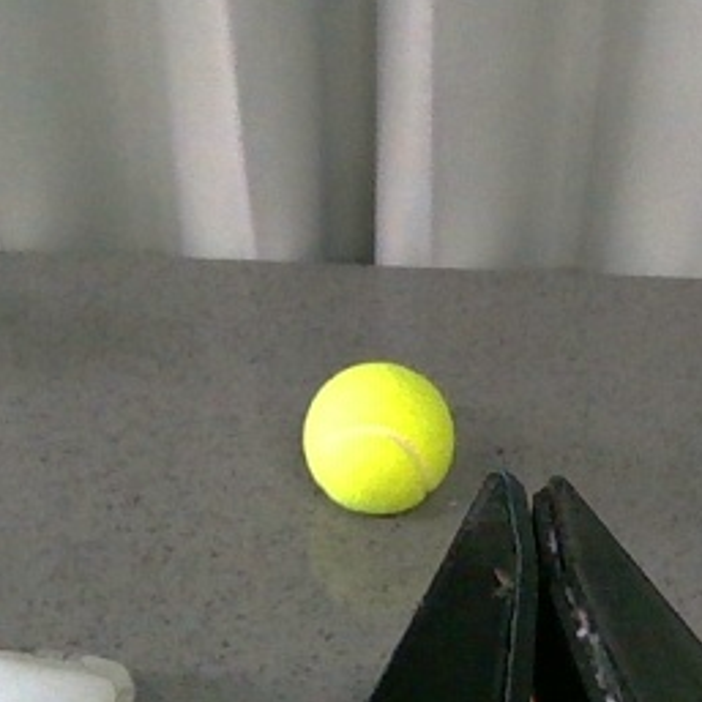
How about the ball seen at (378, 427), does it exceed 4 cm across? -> yes
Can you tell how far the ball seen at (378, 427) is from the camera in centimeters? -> 47.6 cm
